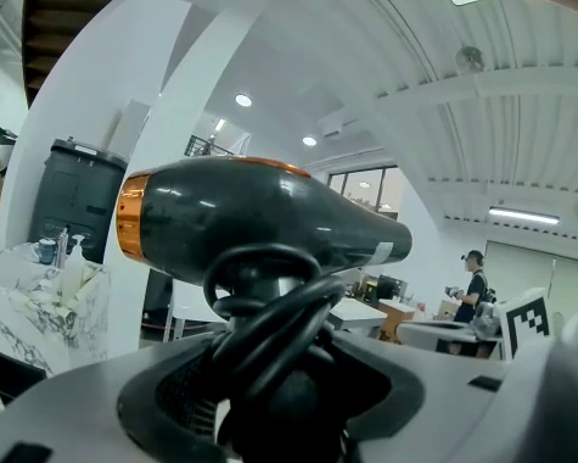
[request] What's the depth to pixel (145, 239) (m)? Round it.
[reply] 0.09 m
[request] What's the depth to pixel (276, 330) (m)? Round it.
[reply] 0.08 m
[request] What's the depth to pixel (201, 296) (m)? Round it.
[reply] 0.76 m
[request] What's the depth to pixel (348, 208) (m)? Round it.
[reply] 0.12 m
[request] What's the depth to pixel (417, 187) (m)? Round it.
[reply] 2.93 m
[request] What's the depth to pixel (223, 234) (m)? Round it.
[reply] 0.09 m
